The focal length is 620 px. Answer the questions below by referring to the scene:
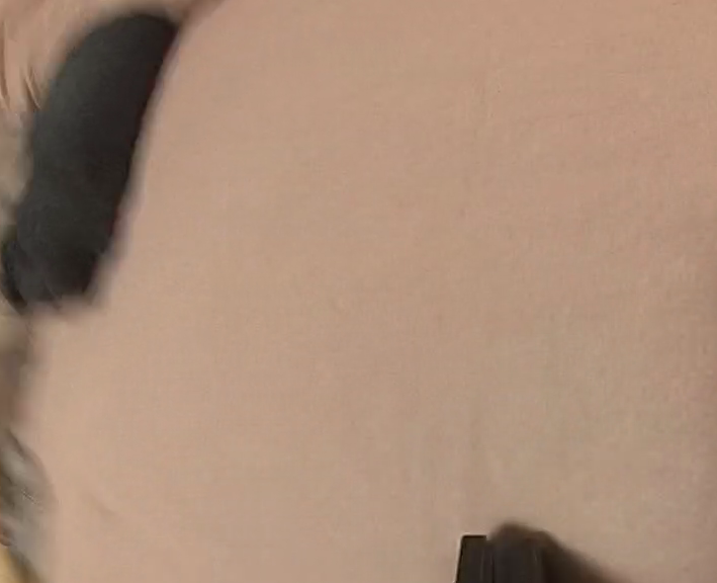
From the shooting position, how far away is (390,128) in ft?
0.533

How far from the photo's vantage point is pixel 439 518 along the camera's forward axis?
11.3 centimetres

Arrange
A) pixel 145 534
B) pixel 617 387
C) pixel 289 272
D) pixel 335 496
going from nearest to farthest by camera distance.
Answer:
pixel 617 387, pixel 335 496, pixel 289 272, pixel 145 534

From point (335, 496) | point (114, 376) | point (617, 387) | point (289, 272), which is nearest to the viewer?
point (617, 387)

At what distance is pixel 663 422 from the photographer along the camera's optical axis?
83mm

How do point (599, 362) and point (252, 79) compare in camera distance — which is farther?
point (252, 79)

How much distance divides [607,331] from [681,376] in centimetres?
1.6

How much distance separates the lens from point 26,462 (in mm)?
508

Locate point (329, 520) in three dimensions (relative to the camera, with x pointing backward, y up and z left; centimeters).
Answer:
(-14.0, -5.3, 0.8)

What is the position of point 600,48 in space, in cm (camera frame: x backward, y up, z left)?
(-11.3, 5.1, -4.6)

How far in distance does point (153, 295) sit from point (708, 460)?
259 millimetres

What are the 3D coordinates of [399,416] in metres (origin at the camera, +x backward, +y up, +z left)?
(-0.130, -0.026, -0.009)

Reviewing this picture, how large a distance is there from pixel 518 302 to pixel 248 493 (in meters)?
0.103

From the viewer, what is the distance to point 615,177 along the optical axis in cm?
10.2

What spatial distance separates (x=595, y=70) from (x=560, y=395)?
6.5 centimetres

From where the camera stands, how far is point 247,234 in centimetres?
21.5

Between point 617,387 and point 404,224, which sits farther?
point 404,224

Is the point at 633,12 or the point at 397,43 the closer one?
the point at 633,12

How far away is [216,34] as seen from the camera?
1.120ft

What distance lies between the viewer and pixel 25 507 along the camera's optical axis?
0.436m

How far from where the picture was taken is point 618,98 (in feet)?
0.349

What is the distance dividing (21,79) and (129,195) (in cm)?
38.1
